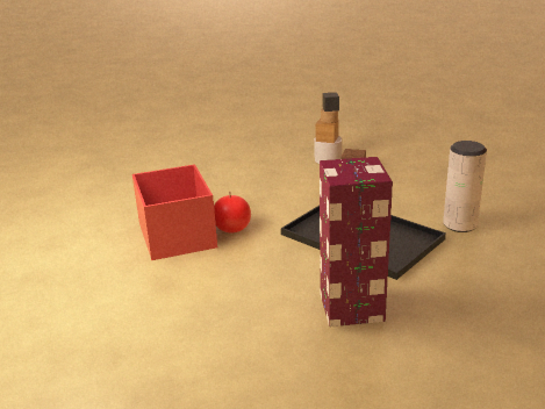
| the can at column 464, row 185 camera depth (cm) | 98.8 |
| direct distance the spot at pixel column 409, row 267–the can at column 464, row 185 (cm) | 15.6 |
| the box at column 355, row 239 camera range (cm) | 77.8 |
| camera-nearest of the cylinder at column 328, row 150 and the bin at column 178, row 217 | bin |
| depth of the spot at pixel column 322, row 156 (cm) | 126.6 |
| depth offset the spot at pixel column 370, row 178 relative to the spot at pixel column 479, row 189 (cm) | -24.0 |
